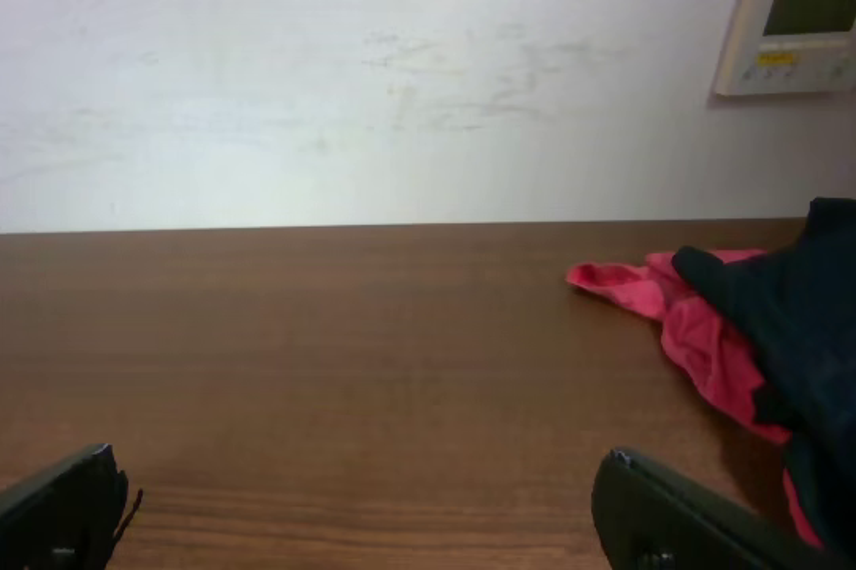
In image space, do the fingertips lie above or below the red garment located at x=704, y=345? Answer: below
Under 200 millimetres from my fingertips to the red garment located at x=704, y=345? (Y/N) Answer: N
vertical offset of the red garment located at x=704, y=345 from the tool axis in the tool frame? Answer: 117 millimetres down
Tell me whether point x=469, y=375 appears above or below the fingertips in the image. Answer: above
